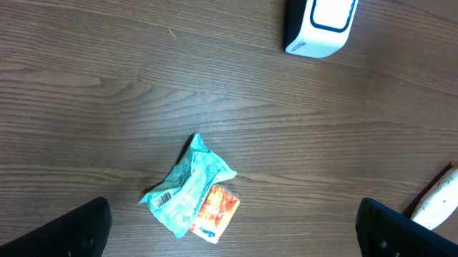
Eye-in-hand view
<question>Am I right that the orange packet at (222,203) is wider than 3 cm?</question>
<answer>Yep</answer>
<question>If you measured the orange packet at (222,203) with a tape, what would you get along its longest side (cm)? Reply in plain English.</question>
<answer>Based on the photo, the length of the orange packet at (222,203) is estimated at 8.1 cm.</answer>
